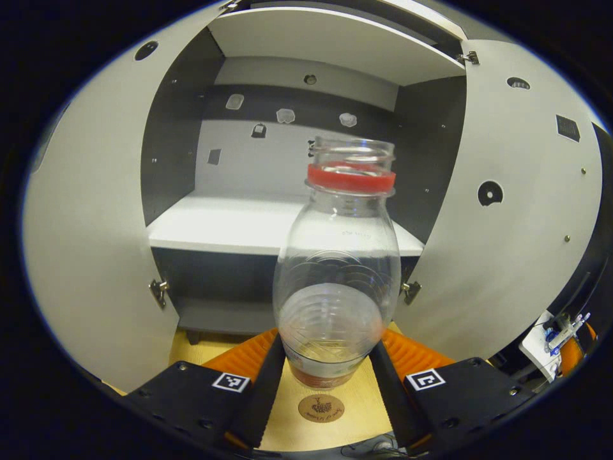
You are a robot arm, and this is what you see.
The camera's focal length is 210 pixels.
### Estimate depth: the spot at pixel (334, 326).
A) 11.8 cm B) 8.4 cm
B

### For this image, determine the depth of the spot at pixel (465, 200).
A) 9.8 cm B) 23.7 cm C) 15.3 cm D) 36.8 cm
B

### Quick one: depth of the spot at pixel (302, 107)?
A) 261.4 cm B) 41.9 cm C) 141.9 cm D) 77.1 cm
B

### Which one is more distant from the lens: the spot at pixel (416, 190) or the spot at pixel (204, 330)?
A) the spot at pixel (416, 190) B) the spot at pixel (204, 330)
A

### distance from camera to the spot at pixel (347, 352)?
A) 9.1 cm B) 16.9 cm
A

